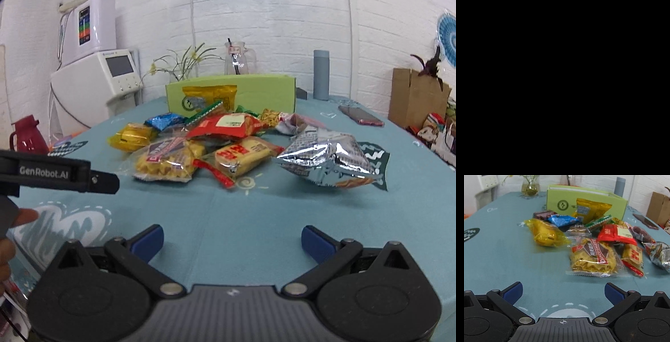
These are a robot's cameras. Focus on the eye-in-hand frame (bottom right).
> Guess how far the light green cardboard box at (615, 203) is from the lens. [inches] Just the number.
15.1
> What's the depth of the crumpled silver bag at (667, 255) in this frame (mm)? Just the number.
206
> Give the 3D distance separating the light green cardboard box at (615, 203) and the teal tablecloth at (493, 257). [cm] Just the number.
39.4
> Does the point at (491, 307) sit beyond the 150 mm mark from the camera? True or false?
False.
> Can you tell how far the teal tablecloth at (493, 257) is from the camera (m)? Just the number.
0.216
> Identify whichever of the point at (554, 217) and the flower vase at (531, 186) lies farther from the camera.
flower vase at (531, 186)
